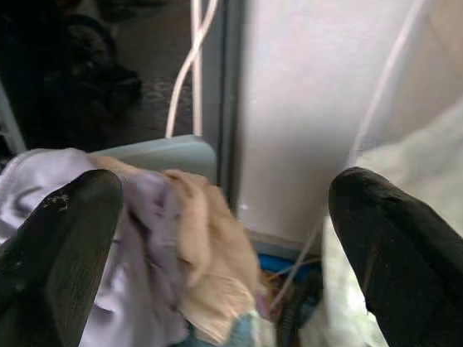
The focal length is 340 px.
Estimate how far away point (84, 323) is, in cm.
7.9
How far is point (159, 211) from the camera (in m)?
0.287
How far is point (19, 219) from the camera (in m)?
0.294
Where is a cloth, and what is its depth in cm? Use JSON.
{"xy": [215, 248], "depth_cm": 33.6}
